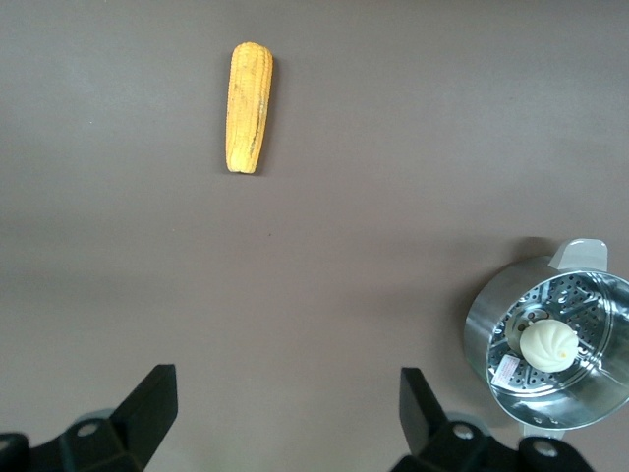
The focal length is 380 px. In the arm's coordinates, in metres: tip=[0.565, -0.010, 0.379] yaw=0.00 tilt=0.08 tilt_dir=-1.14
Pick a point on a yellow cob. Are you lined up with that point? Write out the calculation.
Yellow cob: pixel (252, 59)
Spot straight below the gripper: (297, 229)
Error right in the image: about -0.049 m
Error up in the image: about 0.212 m
Image right, in the arm's axes = (cos(yaw), sin(yaw)) = (cos(0.00), sin(0.00)) = (1.000, 0.000)
Image up, in the arm's axes = (-sin(yaw), cos(yaw)) = (0.000, 1.000)
Move = error right * image right + error up * image up = -0.049 * (1.000, 0.000) + 0.212 * (0.000, 1.000) = (-0.049, 0.212) m
New position = tip + move = (0.565, -0.010) + (-0.049, 0.212) = (0.516, 0.202) m
Length of the move = sqrt((-0.049)^2 + 0.212^2) = 0.218 m
Lined up (within 0.02 m)? 0.218 >= 0.02, so no
